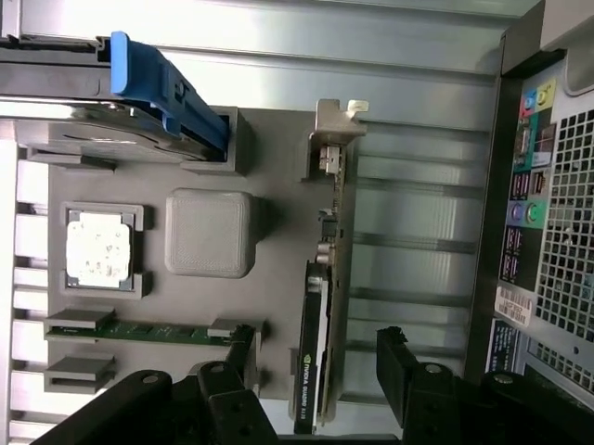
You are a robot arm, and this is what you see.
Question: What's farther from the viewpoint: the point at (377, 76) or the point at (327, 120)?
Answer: That's the point at (377, 76).

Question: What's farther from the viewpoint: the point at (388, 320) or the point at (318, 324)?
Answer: That's the point at (388, 320).

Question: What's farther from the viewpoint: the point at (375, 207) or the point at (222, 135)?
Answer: That's the point at (375, 207).

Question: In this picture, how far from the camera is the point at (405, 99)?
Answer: It's about 10.0 inches away.

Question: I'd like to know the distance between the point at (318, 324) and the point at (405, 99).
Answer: Close to 6.6 inches.

